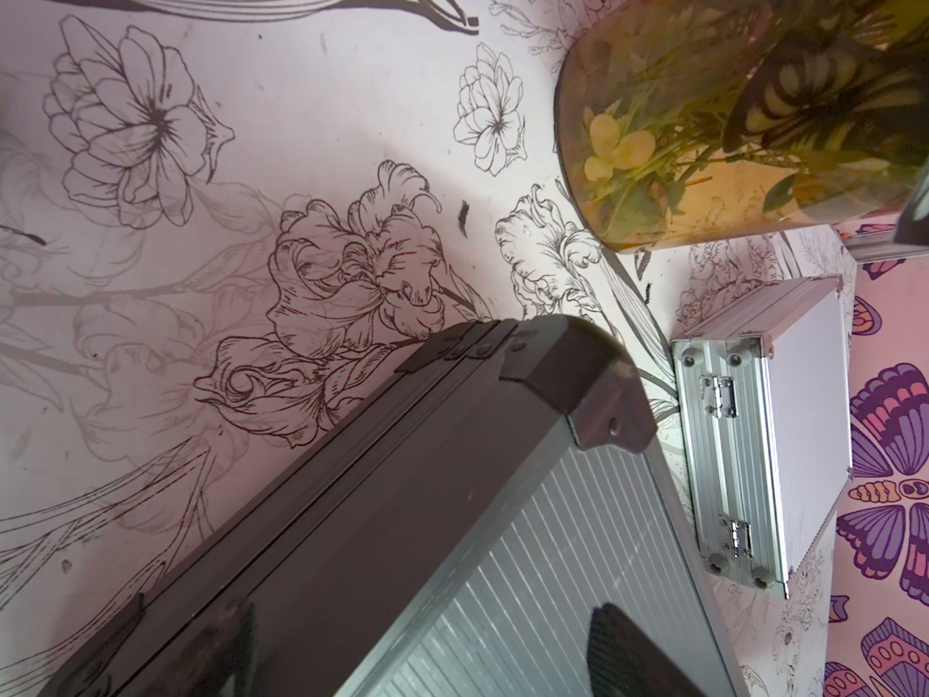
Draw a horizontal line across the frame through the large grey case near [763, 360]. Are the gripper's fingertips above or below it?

below

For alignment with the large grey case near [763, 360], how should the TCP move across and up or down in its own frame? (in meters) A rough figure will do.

0.25 m right; 0.05 m down

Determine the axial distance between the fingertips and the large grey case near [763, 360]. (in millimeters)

230 mm

